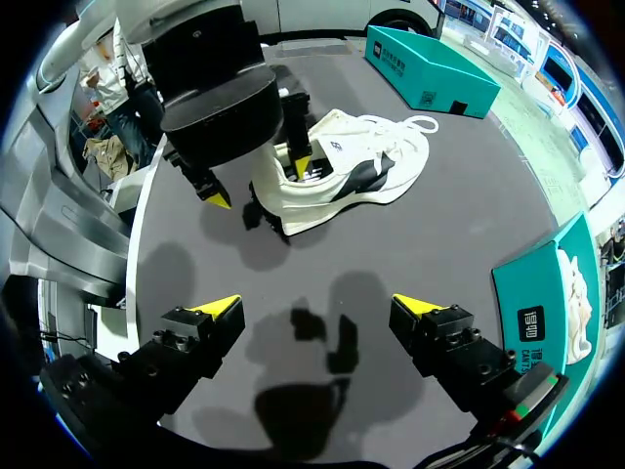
The camera is separated from the shoe at x=352, y=166 by 22.7 cm.
The distance from point x=437, y=173 to point x=272, y=320 is 36.5 cm.
The camera is separated from point x=433, y=67 by 29.6 cm.
Comparing how far point x=437, y=173 and point x=280, y=262 are from the camera, the farther is point x=437, y=173.
Seen from the camera, point x=245, y=330 lies at a depth of 23.3 cm.
Measured from the camera, point x=395, y=131 is 26.7 cm away.
The camera depth at point x=272, y=320 is 23.9 cm.
